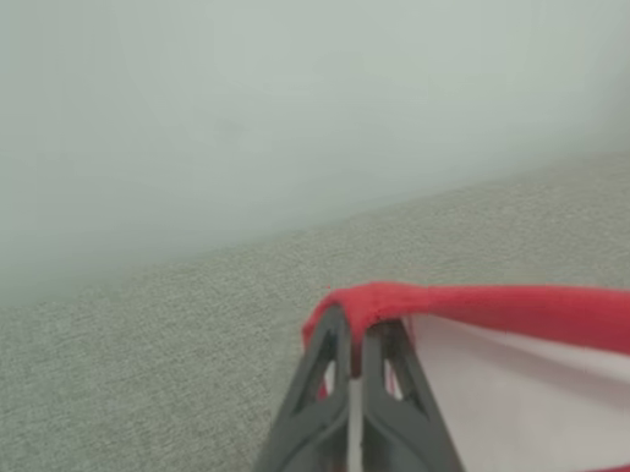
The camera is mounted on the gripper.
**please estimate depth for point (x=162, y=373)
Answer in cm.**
17.5 cm.

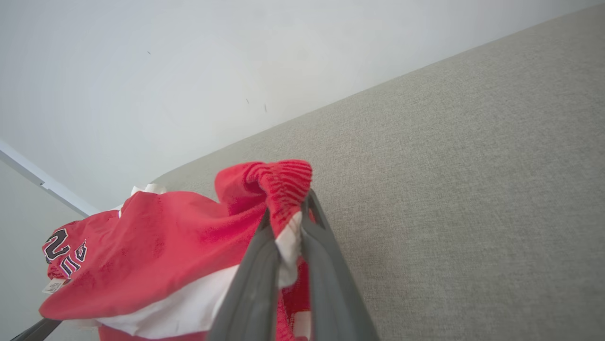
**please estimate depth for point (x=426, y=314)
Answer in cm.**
12.1 cm.

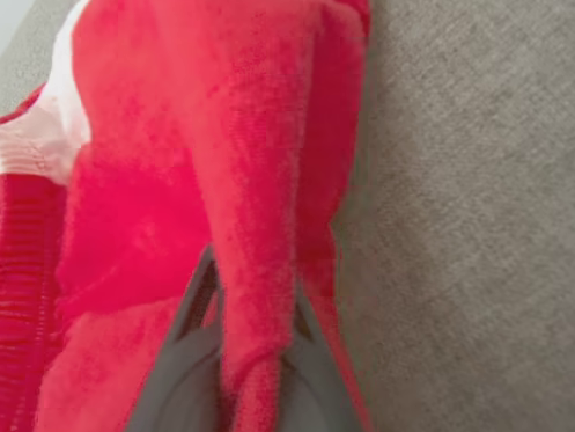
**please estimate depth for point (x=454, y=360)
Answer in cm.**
10.3 cm.

